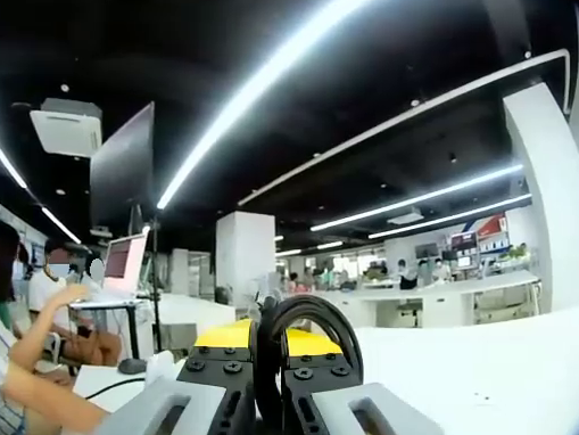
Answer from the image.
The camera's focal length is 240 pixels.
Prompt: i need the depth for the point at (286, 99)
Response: 2.54 m.

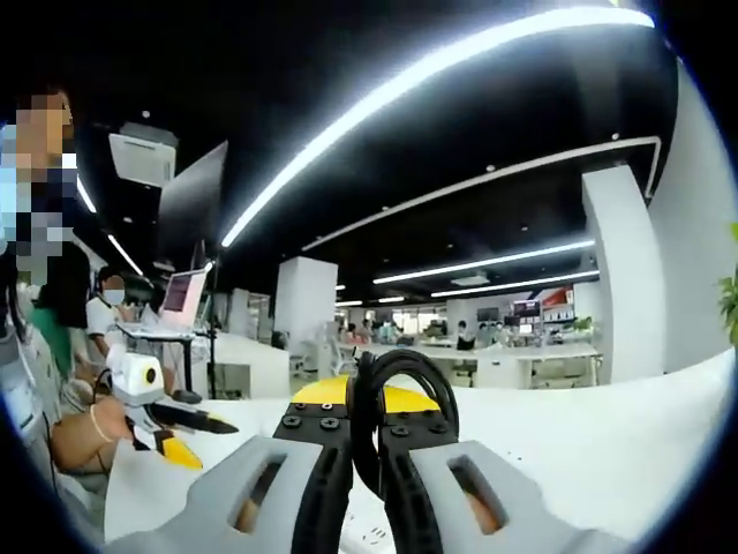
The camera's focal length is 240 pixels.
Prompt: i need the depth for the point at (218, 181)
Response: 0.70 m.

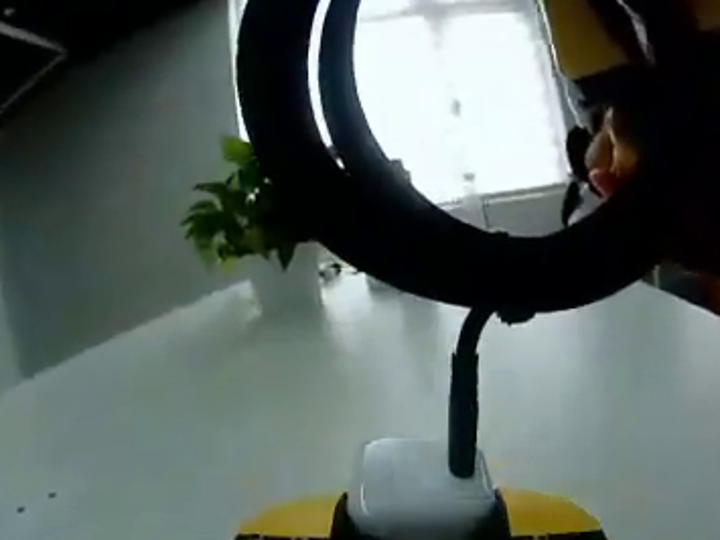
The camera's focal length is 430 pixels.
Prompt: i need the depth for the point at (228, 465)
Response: 0.27 m.

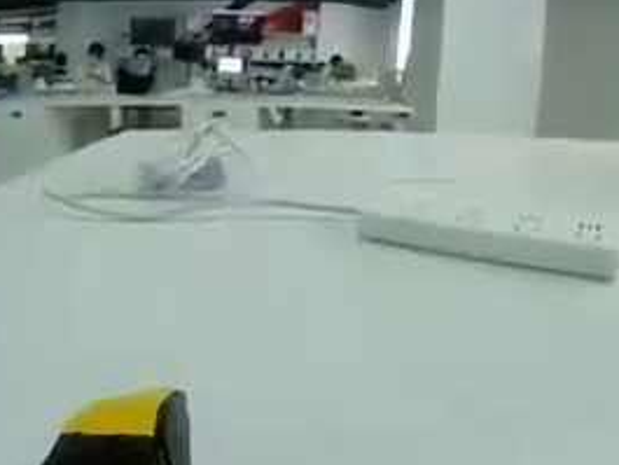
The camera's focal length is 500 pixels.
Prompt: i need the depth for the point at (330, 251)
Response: 0.37 m.

